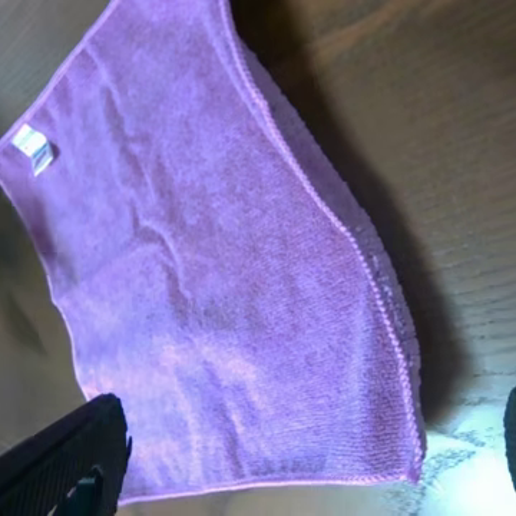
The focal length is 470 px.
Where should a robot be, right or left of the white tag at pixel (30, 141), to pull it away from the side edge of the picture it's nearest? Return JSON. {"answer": "right"}
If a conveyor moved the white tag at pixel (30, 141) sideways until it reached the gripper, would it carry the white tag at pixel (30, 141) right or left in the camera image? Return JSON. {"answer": "right"}
